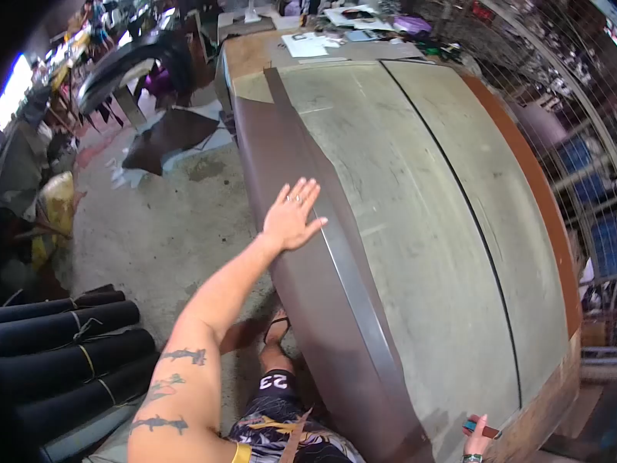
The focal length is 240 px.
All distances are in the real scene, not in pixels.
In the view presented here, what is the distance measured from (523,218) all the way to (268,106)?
959 mm

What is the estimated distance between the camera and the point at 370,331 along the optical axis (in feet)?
1.596

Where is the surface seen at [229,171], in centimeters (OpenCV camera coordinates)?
(-54.0, -40.5, 151.8)

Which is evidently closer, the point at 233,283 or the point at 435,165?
the point at 233,283

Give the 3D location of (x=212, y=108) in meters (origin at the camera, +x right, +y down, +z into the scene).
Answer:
(-0.780, -0.960, 1.576)

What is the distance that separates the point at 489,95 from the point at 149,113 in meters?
2.511

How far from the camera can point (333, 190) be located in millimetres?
579

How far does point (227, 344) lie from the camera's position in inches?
46.20

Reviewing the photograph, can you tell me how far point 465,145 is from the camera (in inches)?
26.51

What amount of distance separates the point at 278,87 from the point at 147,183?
1.392m

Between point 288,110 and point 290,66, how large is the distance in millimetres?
267

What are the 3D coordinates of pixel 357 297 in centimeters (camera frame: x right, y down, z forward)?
(10.9, 14.8, 51.1)

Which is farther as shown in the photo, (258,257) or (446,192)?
(446,192)

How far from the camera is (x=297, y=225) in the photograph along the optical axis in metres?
0.507

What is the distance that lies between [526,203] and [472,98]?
0.532 m

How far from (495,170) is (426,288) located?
56.4 centimetres

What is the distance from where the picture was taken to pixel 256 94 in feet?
2.109

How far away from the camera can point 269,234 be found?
0.487m

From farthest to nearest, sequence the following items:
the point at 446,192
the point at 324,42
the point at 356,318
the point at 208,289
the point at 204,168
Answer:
the point at 204,168, the point at 324,42, the point at 446,192, the point at 356,318, the point at 208,289

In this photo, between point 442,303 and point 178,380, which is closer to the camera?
point 178,380

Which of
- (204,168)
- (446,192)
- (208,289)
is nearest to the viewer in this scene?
(208,289)

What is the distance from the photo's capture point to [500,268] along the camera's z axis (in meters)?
0.552

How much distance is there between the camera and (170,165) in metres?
1.483
